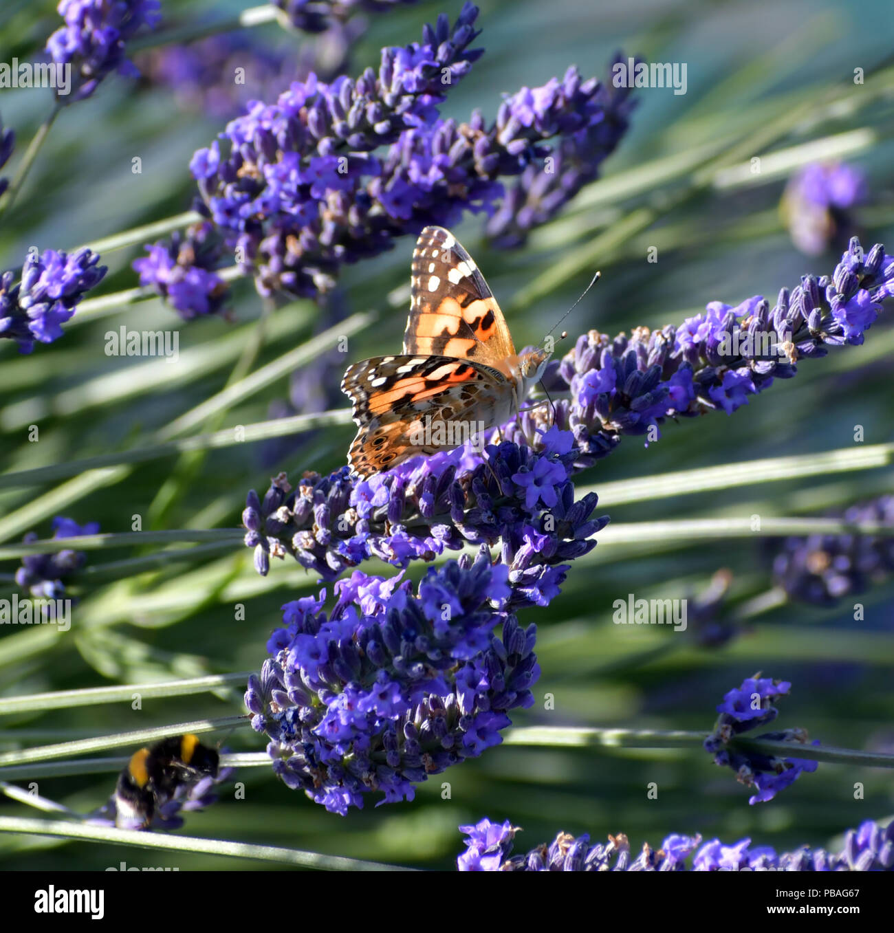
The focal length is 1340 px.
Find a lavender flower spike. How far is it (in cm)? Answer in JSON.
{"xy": [436, 515], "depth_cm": 21.0}
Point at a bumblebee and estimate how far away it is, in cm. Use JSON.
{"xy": [161, 776], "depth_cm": 22.1}
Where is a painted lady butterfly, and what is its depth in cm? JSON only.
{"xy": [439, 365], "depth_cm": 22.1}
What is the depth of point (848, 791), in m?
0.324
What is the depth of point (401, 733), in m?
0.204
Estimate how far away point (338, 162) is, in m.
0.233
